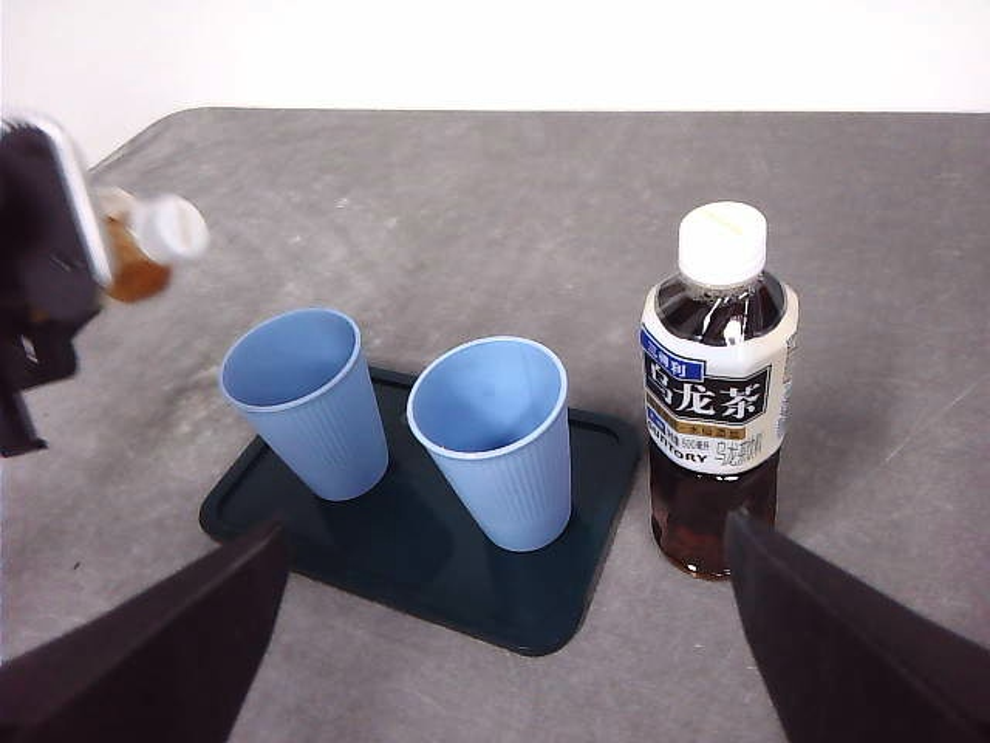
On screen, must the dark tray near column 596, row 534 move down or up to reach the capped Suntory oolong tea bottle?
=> up
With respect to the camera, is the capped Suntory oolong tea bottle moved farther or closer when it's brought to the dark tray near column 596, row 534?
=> farther
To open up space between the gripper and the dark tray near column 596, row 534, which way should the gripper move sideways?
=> left
